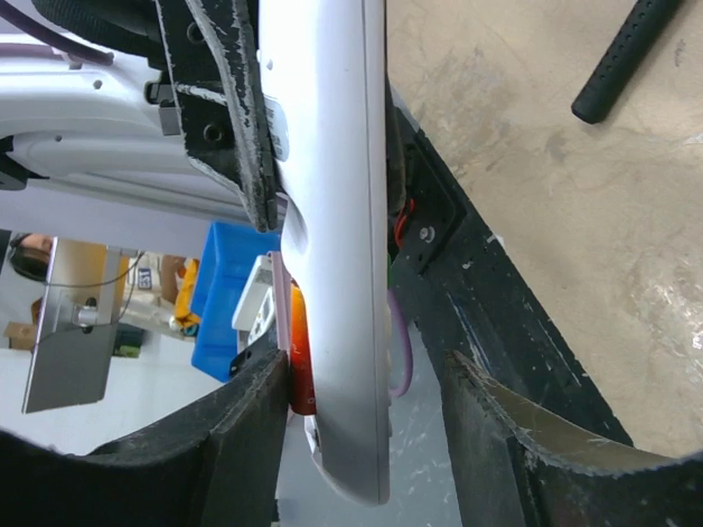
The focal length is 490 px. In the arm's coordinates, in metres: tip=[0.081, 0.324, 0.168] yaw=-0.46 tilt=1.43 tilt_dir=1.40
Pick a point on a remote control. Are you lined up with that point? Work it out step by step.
Remote control: at (330, 168)
Spot straight below the gripper: (679, 398)
Offset right in the picture ~ 0.060 m (measured parallel to the ground, though from here the point appears left of the landing spot)
Offset up in the picture ~ 0.019 m
Picture right, in the arm's axes = (cos(yaw), sin(yaw)) = (cos(-0.46), sin(-0.46)) = (0.896, -0.444)
Picture up, in the arm's axes = (-sin(yaw), cos(yaw)) = (0.444, 0.896)
Move = offset right * picture right + offset up * picture up = 0.060 * (0.896, -0.444) + 0.019 * (0.444, 0.896) = (0.062, -0.010) m
Goal = tip + move = (0.081, 0.324) + (0.062, -0.010) = (0.143, 0.314) m
Distance to move = sqrt(0.062**2 + (-0.010)**2) = 0.063 m
Lined up (within 0.02 m)? 0.063 >= 0.02, so no
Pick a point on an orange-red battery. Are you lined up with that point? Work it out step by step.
Orange-red battery: at (301, 354)
Spot straight below the gripper: (679, 398)
Offset right in the picture ~ 0.008 m (measured parallel to the ground, though from here the point appears left of the landing spot)
Offset up in the picture ~ -0.003 m
Picture right, in the arm's axes = (cos(yaw), sin(yaw)) = (cos(-0.46), sin(-0.46)) = (0.896, -0.444)
Picture up, in the arm's axes = (-sin(yaw), cos(yaw)) = (0.444, 0.896)
Move = offset right * picture right + offset up * picture up = 0.008 * (0.896, -0.444) + (-0.003) * (0.444, 0.896) = (0.006, -0.006) m
Goal = tip + move = (0.081, 0.324) + (0.006, -0.006) = (0.087, 0.318) m
Distance to move = sqrt(0.006**2 + (-0.006)**2) = 0.008 m
Lined up (within 0.02 m)? 0.008 < 0.02, so yes
